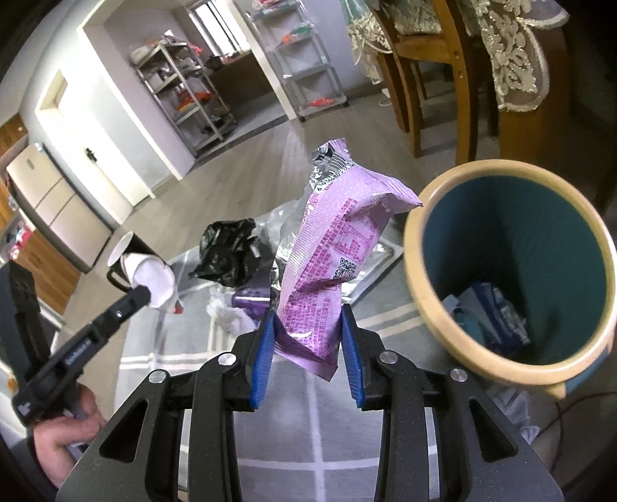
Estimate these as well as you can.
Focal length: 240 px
Q: What is the distance between the camera and the spot at pixel (422, 345), in centimeters? Return JSON.
A: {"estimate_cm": 17.0}
Q: Can you tell how far the spot at pixel (325, 370) is from the camera, in centimeters? Return JSON.
A: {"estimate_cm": 11.0}
Q: I need to know which of the spot at pixel (347, 225) and the spot at pixel (412, 155) is farther from the camera. Return JSON.
A: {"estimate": "spot at pixel (412, 155)"}
Q: What is the distance between the camera and the spot at pixel (260, 379), in centimeters? Return JSON.
A: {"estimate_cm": 7.5}
Q: camera to the spot at pixel (140, 268) distance pls
Answer in centimeters. Return JSON.
A: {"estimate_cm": 17.3}
Q: Depth of the spot at pixel (391, 144) from the viewer, in centimeters? Return JSON.
A: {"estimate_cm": 81.2}
Q: How far is the spot at pixel (412, 155) located from the spot at pixel (325, 370), in centimeters? Return JSON.
A: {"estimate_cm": 80.8}
